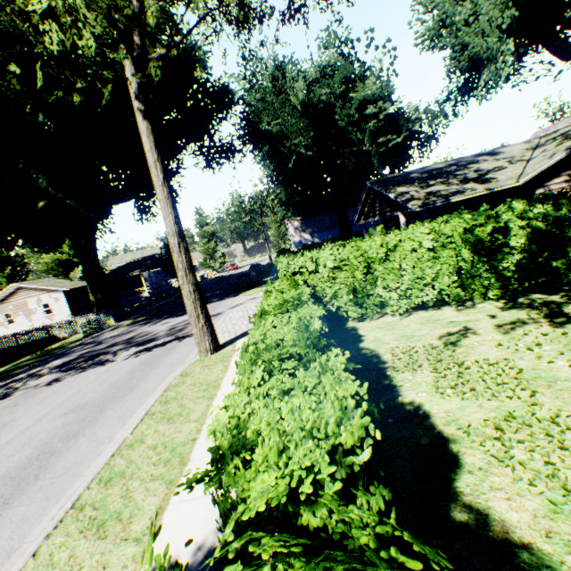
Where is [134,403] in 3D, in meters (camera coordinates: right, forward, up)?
(-4.59, 8.66, -3.58)

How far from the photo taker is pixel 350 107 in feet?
116

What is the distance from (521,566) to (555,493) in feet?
3.49

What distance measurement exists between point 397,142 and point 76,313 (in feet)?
151

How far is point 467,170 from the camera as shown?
1484 cm

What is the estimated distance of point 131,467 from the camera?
218 inches

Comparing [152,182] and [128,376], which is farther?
[152,182]

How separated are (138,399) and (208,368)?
224 centimetres

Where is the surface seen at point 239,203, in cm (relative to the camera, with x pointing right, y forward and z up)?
(-881, 5472, 1565)

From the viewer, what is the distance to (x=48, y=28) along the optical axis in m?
7.50

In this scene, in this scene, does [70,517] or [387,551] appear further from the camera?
[70,517]

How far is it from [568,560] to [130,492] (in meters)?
5.86

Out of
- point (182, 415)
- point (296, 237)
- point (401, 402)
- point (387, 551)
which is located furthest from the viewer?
point (296, 237)

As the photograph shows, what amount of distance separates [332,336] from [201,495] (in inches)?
253

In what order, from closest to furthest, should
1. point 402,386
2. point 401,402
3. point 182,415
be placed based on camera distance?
point 401,402 < point 402,386 < point 182,415

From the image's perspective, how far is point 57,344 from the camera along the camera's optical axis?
23531 mm

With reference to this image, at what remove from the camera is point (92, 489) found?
5.22 m

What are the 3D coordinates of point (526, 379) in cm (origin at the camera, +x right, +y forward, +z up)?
(446, 527, -174)

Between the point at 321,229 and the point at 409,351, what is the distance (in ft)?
170

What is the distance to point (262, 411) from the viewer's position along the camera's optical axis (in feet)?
8.84

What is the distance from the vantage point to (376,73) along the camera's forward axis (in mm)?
34500

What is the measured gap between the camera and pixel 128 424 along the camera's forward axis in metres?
7.52

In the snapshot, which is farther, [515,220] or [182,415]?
[515,220]
